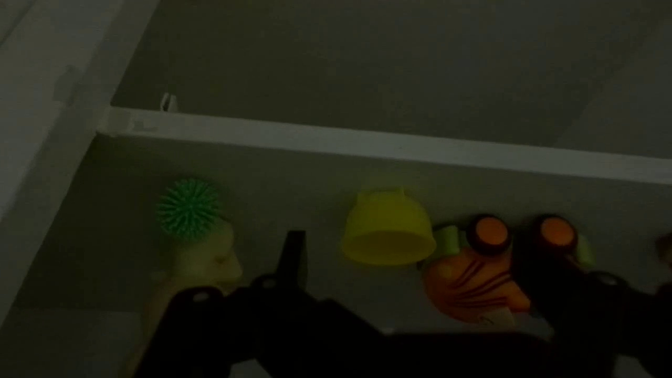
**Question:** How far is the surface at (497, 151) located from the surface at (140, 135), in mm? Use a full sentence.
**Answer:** The distance of the surface at (497, 151) from the surface at (140, 135) is about 207 mm.

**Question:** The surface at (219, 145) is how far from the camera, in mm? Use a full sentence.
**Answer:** Along the camera's viewing axis, the surface at (219, 145) is 216 mm out.

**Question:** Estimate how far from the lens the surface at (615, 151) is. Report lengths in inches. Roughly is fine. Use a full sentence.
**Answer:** From the viewpoint of this photo, the surface at (615, 151) is 20 in away.

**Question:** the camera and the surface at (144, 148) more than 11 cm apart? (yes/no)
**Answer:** Yes

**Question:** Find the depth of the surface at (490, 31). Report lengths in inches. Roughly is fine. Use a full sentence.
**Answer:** The distance from the camera to the surface at (490, 31) is 18 in.

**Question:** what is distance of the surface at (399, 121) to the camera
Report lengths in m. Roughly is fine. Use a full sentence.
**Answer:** Seen from the camera, the surface at (399, 121) lies at a depth of 0.58 m.

